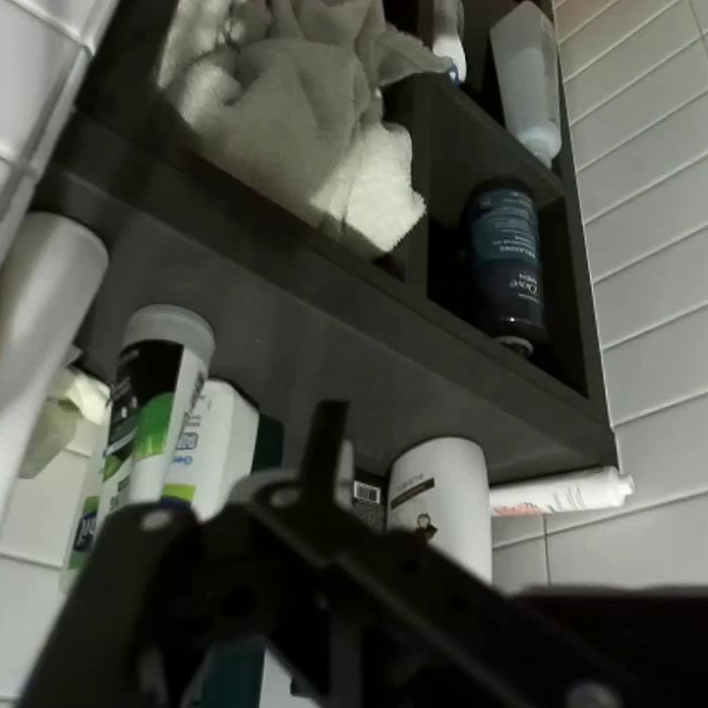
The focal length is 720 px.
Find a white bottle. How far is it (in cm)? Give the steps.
Position in the image: (524, 40)
Edges: (500, 89), (556, 79)
Apparent size = √((556 - 500)² + (89 - 79)²) = 57 px
Actual size ≈ 6.2 cm
Depth = focal length × actual size / apparent size = 720 × 6.2 / 57 = 78.3 cm
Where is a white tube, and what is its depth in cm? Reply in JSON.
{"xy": [594, 488], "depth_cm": 53.3}
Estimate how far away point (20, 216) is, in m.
0.26
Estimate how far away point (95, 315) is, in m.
0.40
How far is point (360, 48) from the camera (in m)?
0.54
